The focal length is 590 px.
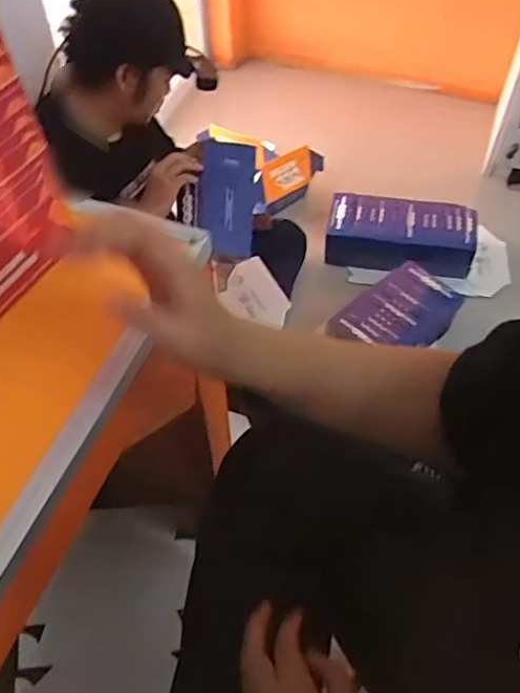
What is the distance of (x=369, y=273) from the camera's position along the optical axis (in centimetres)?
162.7

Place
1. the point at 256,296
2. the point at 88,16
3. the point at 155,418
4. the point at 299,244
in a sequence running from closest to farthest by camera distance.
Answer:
1. the point at 155,418
2. the point at 88,16
3. the point at 256,296
4. the point at 299,244

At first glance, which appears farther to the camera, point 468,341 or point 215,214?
point 468,341

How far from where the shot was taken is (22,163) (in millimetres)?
413

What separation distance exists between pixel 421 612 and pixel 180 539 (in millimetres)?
523

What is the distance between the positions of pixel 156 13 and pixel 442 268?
36.58 inches

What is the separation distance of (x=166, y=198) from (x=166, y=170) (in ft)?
0.23

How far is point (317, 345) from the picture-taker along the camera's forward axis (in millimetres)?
421

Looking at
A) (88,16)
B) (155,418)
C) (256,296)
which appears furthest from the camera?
(256,296)

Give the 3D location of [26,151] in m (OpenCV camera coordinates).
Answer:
(-0.160, -0.134, 0.411)

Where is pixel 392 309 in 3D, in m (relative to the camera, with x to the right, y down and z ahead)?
(0.318, -0.088, 1.418)

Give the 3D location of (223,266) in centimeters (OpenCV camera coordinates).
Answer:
(-7.4, -16.4, 122.8)

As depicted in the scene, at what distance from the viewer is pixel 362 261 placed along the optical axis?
63.70 inches

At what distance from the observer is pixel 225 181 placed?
1185 millimetres

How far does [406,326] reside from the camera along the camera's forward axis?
55.13 inches

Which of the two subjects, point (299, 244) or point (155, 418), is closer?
point (155, 418)

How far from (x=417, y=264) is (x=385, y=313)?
233 mm

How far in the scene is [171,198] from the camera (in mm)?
1211

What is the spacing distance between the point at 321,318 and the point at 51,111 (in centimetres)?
90.4

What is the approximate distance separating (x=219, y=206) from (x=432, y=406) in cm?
85.5

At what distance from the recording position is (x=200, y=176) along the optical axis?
114.8 centimetres

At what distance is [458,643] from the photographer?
556 millimetres

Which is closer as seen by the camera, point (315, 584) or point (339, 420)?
point (339, 420)
